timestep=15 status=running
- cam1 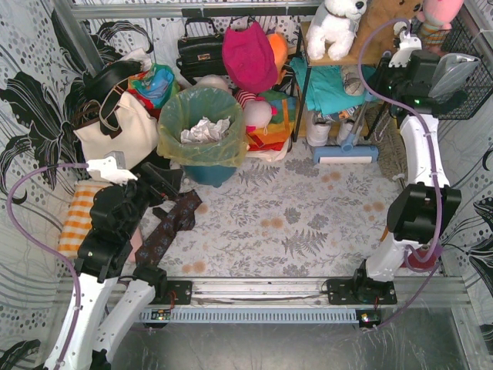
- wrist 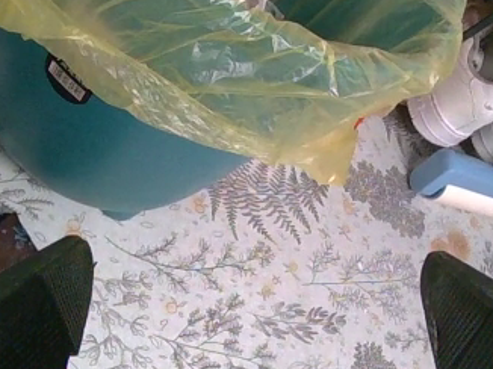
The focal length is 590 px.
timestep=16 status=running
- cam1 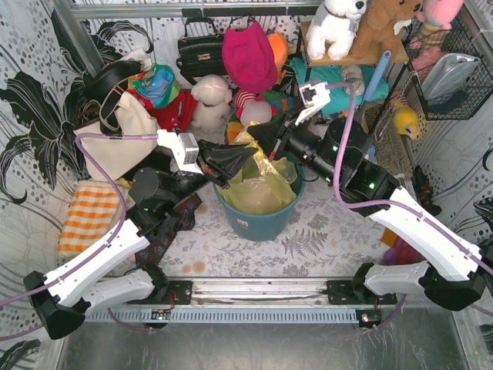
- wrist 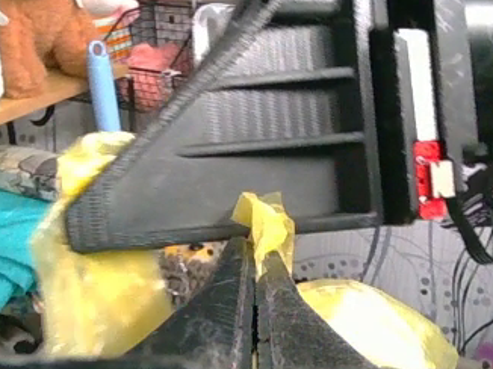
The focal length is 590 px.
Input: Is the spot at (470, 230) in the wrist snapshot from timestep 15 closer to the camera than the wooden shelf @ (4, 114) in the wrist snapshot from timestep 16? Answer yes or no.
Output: No
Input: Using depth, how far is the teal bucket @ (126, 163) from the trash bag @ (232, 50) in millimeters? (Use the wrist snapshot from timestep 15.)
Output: 145 millimetres
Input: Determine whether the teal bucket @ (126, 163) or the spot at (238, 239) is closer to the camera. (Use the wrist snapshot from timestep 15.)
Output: The teal bucket @ (126, 163)
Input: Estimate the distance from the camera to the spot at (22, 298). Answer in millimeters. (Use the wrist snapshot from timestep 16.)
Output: 547 millimetres
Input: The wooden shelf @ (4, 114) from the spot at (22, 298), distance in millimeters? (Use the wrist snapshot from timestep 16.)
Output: 170 millimetres
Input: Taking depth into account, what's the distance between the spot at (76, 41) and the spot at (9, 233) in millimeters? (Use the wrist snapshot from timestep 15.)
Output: 208 millimetres
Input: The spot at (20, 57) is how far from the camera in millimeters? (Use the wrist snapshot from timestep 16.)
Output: 566 millimetres
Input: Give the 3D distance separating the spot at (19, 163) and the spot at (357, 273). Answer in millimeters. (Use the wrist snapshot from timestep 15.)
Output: 347 millimetres
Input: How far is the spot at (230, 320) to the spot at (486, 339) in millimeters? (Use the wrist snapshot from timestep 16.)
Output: 839 millimetres
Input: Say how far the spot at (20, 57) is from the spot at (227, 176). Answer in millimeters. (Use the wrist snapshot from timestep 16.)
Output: 478 millimetres
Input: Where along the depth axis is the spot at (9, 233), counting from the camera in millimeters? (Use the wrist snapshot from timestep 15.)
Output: 396 millimetres
